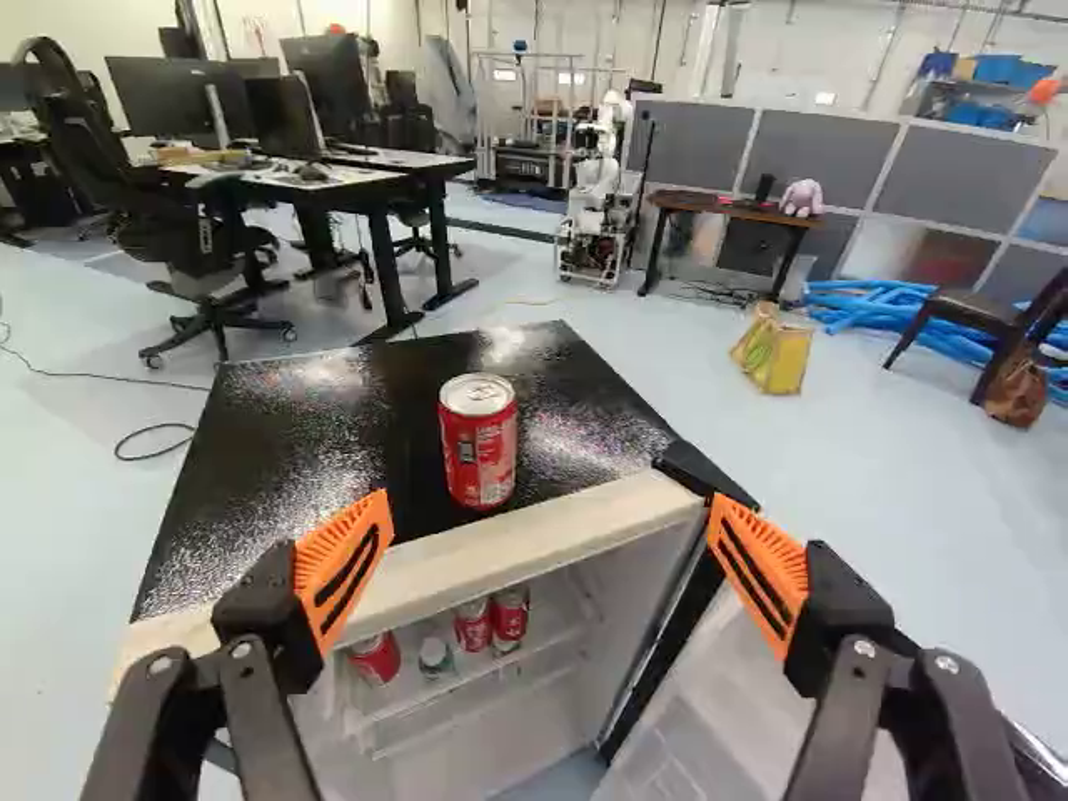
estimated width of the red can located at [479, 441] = 5.6 centimeters
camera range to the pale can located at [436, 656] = 59.2 centimeters
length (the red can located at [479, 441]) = 11.3 centimeters
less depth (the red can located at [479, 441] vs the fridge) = the red can
